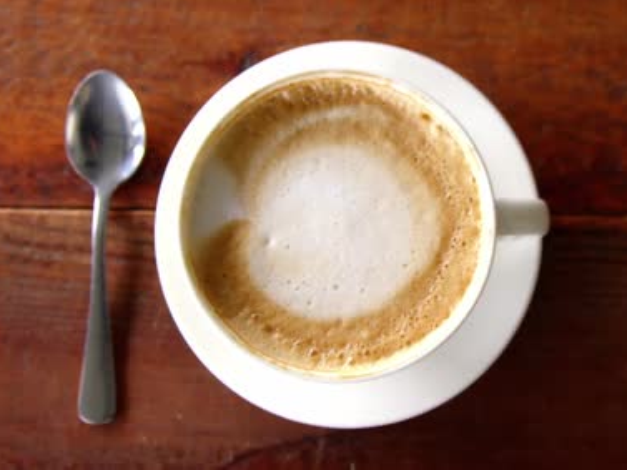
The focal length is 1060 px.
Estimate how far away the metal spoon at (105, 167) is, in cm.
43.1
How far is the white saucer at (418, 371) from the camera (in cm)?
39.9
